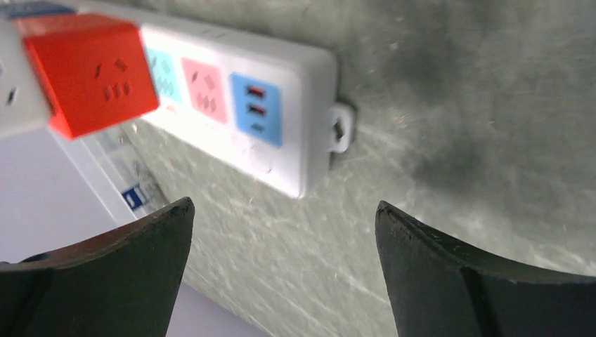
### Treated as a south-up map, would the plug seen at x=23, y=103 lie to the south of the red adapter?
No

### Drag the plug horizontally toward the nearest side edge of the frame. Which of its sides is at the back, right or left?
Right

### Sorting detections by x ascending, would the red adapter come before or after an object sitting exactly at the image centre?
Before

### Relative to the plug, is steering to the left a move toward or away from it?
Toward

